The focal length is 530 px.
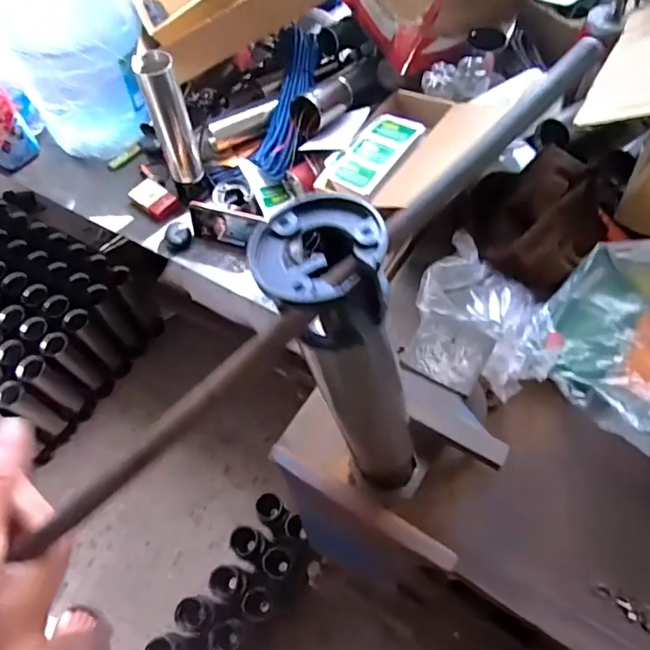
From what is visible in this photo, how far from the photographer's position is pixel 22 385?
129.6cm

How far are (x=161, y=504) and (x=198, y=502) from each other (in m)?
0.095

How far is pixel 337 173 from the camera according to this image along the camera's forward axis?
3.178 ft

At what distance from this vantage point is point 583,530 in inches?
26.42

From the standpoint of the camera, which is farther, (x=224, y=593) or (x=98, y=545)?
(x=98, y=545)

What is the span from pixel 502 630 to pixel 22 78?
1.589 meters

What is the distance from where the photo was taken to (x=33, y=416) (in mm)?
1350

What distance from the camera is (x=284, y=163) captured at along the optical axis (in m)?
1.060

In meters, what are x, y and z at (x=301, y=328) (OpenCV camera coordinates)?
(-0.013, 0.002, 0.303)

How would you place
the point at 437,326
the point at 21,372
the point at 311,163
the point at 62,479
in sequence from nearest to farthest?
the point at 437,326, the point at 311,163, the point at 21,372, the point at 62,479

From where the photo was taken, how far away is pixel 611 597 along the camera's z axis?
635 mm

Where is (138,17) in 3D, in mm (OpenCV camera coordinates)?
(-377, -621, 1068)

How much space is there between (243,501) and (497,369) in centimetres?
99.5

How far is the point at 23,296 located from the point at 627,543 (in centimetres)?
144.8

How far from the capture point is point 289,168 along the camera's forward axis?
1.054 m

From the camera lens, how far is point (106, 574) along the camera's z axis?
4.362 feet

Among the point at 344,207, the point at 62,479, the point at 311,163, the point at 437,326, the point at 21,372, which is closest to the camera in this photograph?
the point at 344,207

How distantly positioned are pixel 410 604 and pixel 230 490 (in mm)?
546

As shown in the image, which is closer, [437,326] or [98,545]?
[437,326]

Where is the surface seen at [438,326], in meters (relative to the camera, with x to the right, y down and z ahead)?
(0.138, 0.002, 0.642)

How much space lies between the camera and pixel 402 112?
39.53 inches

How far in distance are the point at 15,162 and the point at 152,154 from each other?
0.301 meters

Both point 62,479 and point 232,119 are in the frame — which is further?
point 62,479
